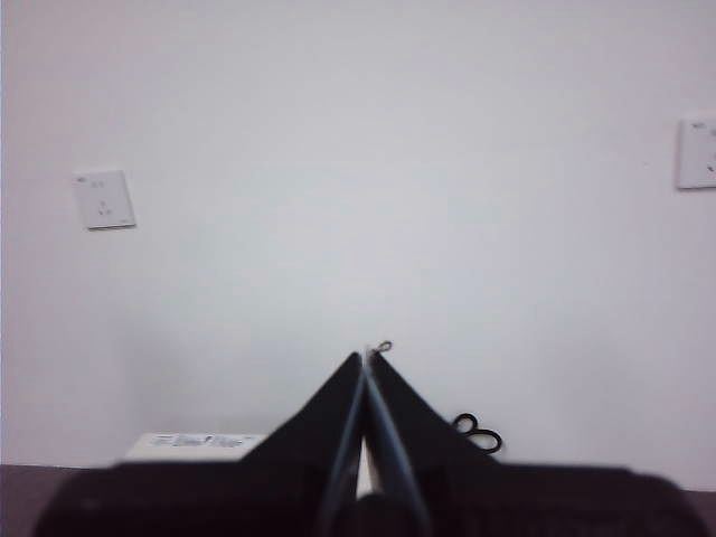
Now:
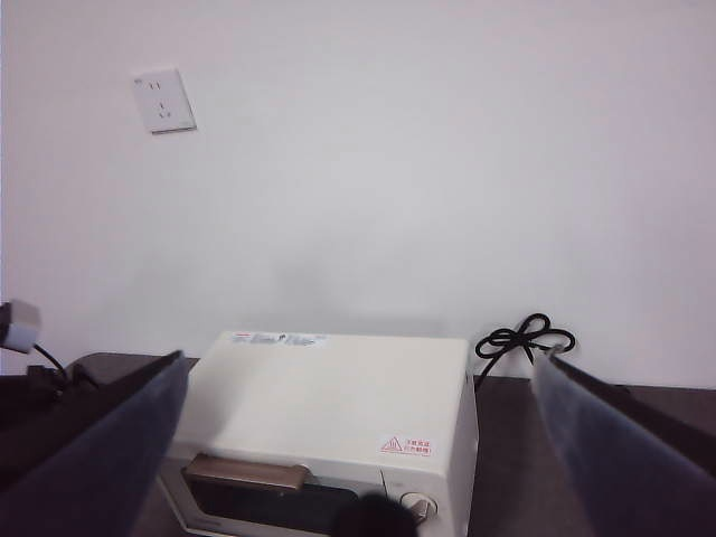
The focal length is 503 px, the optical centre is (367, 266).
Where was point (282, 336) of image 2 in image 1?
[208, 437]
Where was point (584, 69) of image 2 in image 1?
[494, 191]
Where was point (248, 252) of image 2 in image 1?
[177, 350]
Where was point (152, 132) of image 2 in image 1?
[88, 228]
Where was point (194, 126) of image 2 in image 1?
[133, 224]
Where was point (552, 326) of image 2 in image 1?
[479, 426]
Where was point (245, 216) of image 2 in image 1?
[177, 313]
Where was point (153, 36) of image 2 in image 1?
[103, 140]
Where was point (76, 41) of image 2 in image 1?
[22, 140]
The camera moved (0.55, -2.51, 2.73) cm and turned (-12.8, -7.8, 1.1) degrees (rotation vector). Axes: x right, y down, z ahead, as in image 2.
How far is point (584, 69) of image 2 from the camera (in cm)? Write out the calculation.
In image 1: (494, 191)
Lens distortion: small
Without the rotation = (494, 191) rotated by (12.8, 7.8, -1.1) degrees = (578, 60)
Disparity in y = 60 - 69 = -9 px, too small to triangulate
Depth ~ 62.0 cm
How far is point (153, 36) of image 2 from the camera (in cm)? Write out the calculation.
In image 1: (103, 140)
Lens distortion: small
Without the rotation = (103, 140) rotated by (12.8, 7.8, -1.1) degrees = (164, 28)
Disparity in x = 164 - 153 = 11 px
Pixels from centre = 164 - 367 = -203 px
Depth = (focal length * move right - pixels from centre * move ahead) / disparity = (503 * 0.55 - (-203) * 2.73) / 11 = (276.65 - (-554.19)) / 11 = 830.84 / 11 = 75.5 cm
